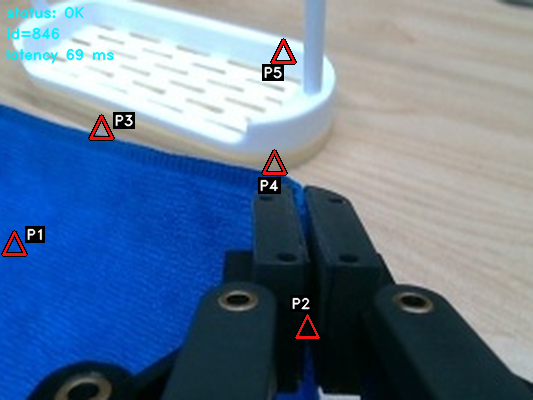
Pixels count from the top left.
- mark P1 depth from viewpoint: 171 mm
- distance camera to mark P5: 219 mm
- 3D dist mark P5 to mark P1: 139 mm
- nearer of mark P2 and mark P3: Mark P2
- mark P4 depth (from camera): 192 mm
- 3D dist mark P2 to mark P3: 170 mm
